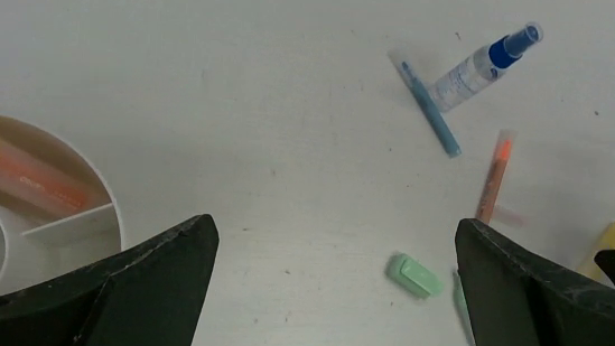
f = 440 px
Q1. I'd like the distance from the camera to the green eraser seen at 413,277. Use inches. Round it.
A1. around 15 in

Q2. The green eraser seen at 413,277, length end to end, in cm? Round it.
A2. around 5 cm

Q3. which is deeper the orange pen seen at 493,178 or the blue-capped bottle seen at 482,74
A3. the orange pen

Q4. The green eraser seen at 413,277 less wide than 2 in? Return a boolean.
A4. true

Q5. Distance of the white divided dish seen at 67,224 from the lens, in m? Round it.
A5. around 0.22 m

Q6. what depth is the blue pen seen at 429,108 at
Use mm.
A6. around 430 mm

